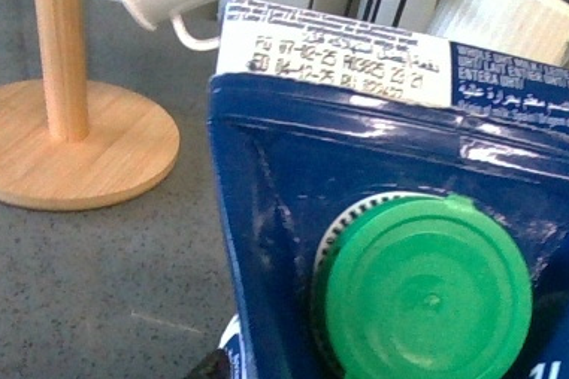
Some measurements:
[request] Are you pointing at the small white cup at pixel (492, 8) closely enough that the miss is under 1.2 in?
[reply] No.
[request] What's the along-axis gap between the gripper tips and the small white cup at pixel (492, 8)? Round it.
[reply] 9 in.
